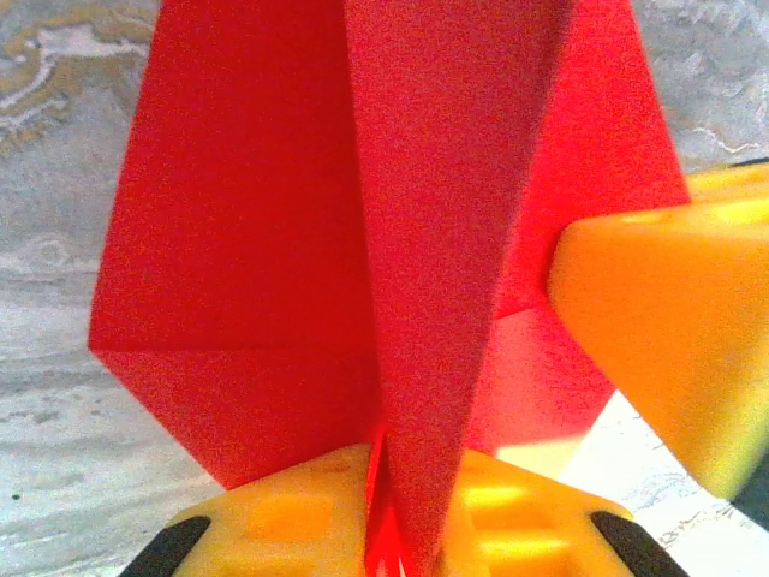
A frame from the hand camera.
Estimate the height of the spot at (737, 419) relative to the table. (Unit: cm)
5.2 cm

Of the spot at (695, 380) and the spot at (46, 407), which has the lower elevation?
The spot at (46, 407)

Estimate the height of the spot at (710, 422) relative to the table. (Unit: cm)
4.9 cm

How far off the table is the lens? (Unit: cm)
7.6 cm

